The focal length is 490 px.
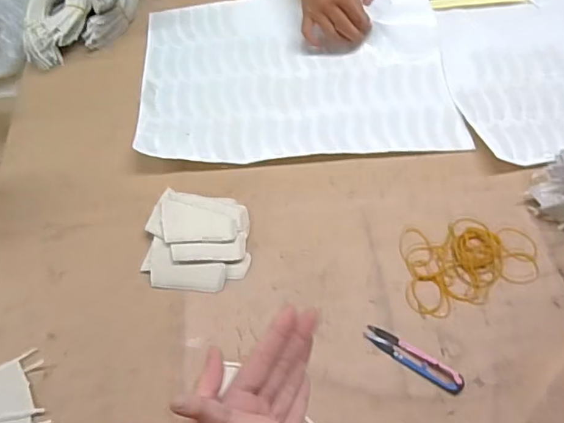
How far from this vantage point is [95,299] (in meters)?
0.536

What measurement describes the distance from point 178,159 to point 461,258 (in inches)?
13.78

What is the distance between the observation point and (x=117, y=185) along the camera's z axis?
604mm

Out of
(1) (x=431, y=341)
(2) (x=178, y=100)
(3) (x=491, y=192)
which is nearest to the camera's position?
(1) (x=431, y=341)

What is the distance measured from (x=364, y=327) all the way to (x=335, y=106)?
0.298 meters

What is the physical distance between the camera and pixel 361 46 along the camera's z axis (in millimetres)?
711

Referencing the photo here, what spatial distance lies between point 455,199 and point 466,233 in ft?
0.164

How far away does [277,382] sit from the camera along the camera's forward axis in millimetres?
357

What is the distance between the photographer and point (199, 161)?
61.4 centimetres

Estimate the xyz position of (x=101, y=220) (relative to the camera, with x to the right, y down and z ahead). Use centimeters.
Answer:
(-21.7, 0.9, 58.3)

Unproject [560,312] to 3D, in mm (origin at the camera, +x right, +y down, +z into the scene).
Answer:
(287, 101, 532)

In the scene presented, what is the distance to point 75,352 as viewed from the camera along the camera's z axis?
1.685ft

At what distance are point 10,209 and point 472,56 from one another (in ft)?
2.156

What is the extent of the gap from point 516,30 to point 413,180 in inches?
12.97

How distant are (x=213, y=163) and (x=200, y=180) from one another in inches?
1.11

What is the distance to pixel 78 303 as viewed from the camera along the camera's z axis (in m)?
0.534

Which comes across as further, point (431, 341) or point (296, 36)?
point (296, 36)

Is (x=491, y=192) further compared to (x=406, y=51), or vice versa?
(x=406, y=51)

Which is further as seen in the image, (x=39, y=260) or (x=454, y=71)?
(x=454, y=71)

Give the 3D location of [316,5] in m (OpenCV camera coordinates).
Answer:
(0.047, -0.290, 0.657)

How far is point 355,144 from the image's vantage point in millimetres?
631

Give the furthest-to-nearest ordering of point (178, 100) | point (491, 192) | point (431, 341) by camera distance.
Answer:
point (178, 100)
point (491, 192)
point (431, 341)

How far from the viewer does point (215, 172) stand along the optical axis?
61.3 cm
